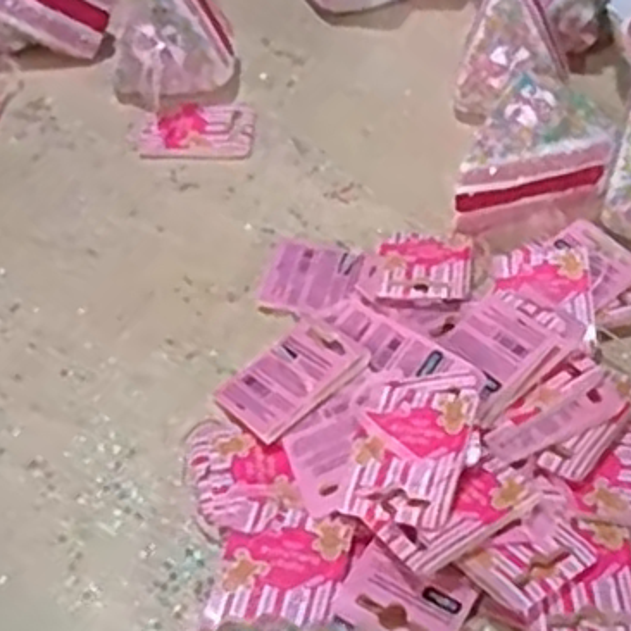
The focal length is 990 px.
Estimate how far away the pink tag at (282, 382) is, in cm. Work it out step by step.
Opposite edges: (238, 424), (344, 336)
True span ≈ 6.0 cm
Span in the image = sqrt((344 - 238)^2 + (424 - 336)^2) = 138 px
Depth = focal length * true span / span in the image = 990 * 6.0 / 138 = 43.0 cm
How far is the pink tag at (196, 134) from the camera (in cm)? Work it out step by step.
Opposite edges: (141, 132), (254, 131)
True span ≈ 6.4 cm
Span in the image = sqrt((254 - 141)^2 + (132 - 131)^2) = 113 px
Depth = focal length * true span / span in the image = 990 * 6.4 / 113 = 56.1 cm
